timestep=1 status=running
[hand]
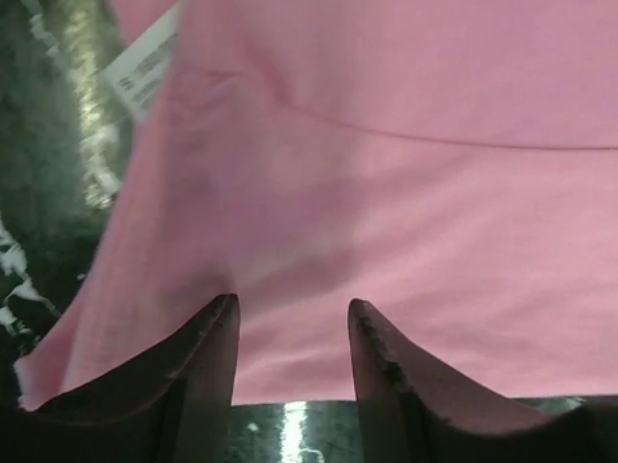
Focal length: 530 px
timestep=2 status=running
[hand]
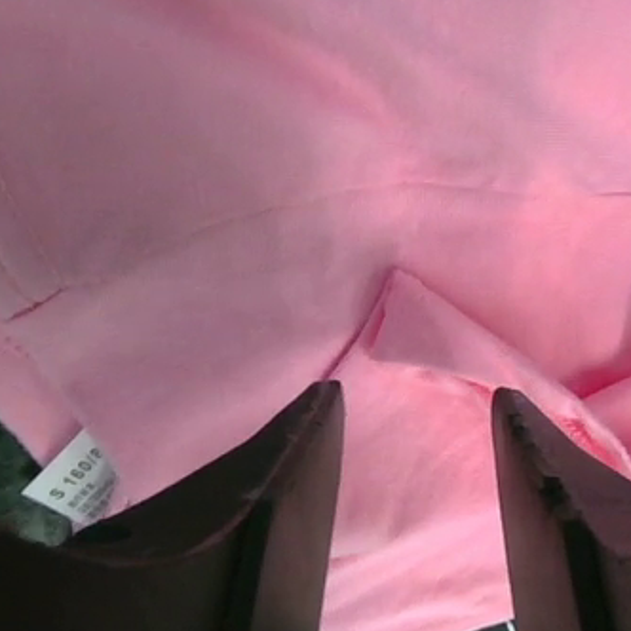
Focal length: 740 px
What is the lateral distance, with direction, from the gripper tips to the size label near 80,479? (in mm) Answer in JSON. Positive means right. {"right_mm": -75}
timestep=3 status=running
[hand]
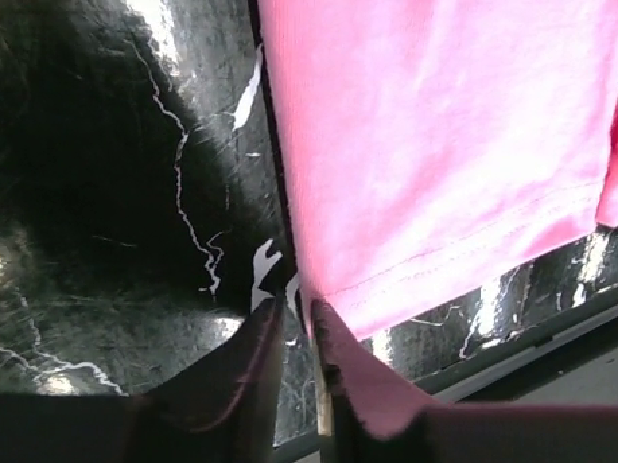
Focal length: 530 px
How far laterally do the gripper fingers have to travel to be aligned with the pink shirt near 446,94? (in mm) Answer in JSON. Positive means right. {"right_mm": 39}
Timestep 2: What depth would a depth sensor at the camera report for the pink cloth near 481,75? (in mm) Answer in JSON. {"value_mm": 146}
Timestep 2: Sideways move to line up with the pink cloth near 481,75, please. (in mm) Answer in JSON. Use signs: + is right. {"right_mm": 12}
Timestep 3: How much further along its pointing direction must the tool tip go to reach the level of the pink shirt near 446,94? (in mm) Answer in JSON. {"value_mm": 35}
